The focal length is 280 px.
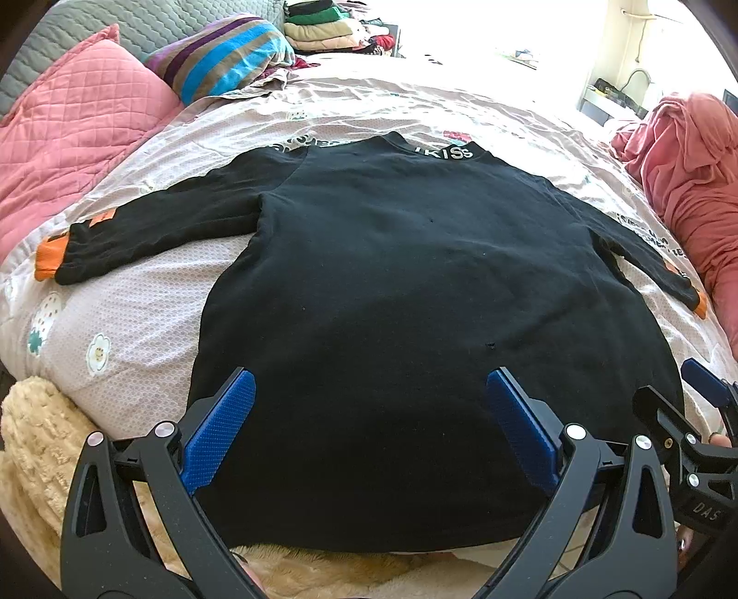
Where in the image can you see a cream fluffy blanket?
(41,442)

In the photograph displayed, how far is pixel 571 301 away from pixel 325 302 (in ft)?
0.684

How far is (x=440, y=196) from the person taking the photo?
0.980ft

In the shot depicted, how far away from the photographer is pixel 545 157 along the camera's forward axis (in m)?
0.457

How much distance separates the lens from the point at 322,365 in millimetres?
155

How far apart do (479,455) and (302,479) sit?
9.8 cm

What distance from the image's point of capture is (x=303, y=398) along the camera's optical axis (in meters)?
0.144

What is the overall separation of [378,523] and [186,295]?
202 millimetres

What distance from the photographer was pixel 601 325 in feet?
0.621

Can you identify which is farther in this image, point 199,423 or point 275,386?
point 275,386

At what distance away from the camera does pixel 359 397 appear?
0.148 m

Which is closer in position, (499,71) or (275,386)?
(275,386)

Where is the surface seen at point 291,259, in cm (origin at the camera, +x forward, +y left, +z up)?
(19.7, 5.5, 2.4)

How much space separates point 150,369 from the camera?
149 mm

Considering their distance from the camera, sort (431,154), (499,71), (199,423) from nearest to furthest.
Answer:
(199,423) < (431,154) < (499,71)

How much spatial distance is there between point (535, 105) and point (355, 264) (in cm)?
136.6

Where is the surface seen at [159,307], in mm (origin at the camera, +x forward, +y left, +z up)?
(177, 162, -11)

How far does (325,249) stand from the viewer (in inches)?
8.36
